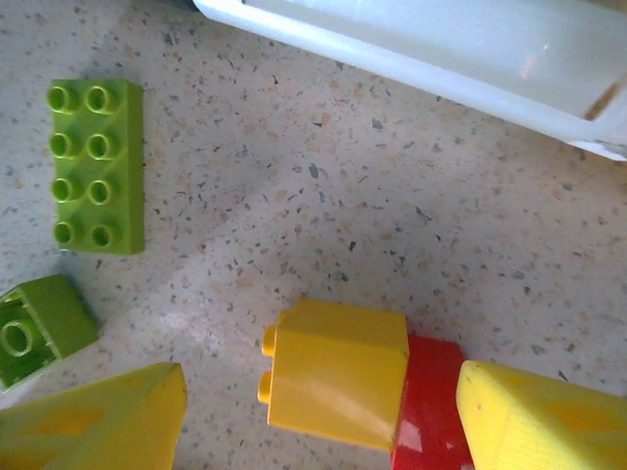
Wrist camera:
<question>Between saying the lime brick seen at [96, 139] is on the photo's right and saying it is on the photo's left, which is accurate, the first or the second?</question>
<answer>the second</answer>
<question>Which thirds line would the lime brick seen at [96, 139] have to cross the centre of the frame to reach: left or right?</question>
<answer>right</answer>
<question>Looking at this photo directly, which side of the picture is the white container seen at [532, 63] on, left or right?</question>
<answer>right</answer>
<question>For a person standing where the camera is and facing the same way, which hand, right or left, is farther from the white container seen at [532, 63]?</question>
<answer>left</answer>
